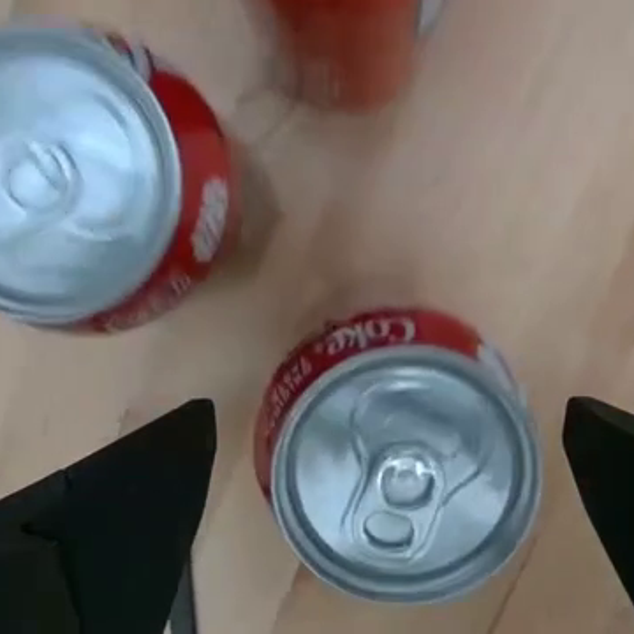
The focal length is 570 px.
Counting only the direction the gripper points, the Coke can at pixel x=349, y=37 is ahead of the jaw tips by 6 cm.
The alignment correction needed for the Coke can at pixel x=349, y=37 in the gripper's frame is 1 cm left and 7 cm up.
